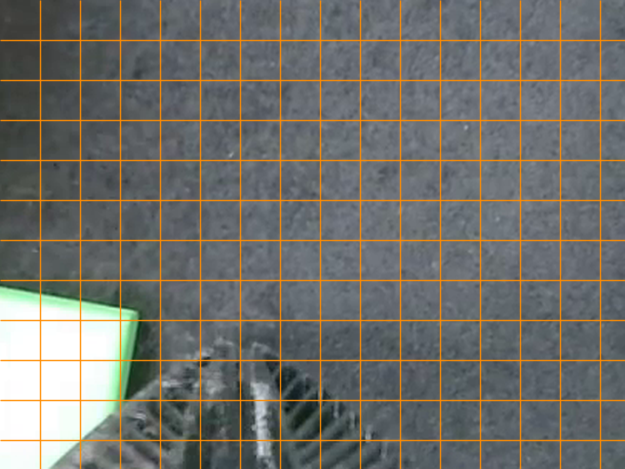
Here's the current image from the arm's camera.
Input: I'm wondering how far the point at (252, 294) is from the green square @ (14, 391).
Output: roughly 4.4 centimeters
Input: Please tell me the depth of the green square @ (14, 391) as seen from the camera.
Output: roughly 11.6 centimeters
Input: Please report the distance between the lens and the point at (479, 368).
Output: roughly 13.2 centimeters
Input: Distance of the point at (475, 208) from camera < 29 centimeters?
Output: yes
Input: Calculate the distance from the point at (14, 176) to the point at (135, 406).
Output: roughly 5.1 centimeters
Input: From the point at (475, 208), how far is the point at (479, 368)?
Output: roughly 3.0 centimeters
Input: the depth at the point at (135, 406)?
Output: roughly 10.2 centimeters
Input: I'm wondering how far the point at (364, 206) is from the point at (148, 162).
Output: roughly 4.0 centimeters
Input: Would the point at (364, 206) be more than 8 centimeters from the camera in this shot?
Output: yes
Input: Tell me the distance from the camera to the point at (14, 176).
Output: roughly 12.5 centimeters
